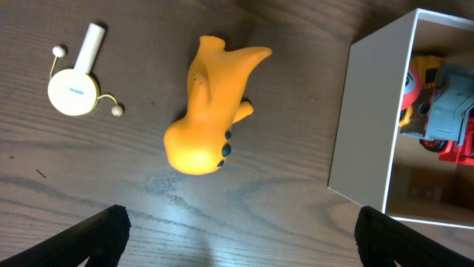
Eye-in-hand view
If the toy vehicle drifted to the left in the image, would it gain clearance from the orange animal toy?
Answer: no
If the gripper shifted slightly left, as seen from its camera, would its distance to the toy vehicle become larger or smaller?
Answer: larger
